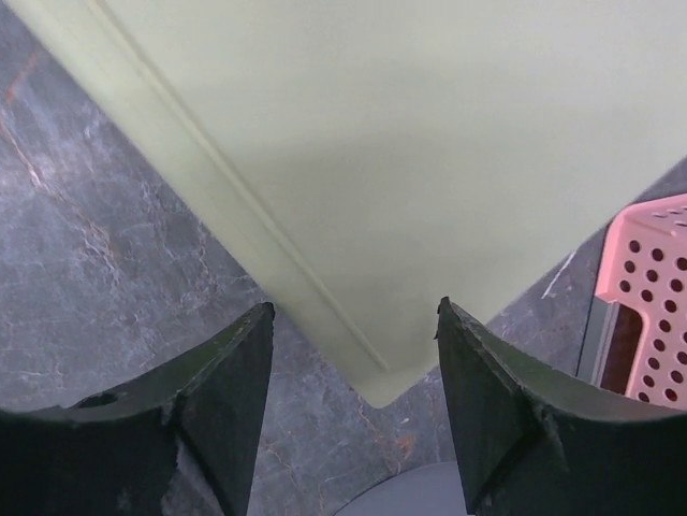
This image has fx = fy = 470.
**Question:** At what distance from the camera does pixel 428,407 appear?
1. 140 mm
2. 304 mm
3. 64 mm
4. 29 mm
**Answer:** 2

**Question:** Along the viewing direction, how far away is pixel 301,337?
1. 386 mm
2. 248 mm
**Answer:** 2

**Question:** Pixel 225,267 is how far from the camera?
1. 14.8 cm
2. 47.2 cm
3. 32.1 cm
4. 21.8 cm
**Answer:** 4

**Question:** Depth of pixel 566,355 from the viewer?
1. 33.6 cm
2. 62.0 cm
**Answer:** 1

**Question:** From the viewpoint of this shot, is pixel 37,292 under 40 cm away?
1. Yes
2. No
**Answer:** 1

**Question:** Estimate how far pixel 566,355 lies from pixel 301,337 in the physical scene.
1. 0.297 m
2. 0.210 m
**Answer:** 2

